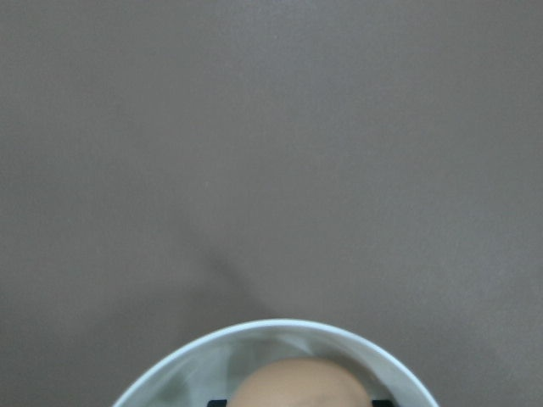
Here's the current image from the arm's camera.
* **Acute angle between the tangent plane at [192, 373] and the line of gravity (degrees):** 79
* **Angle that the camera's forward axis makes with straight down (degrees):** 7
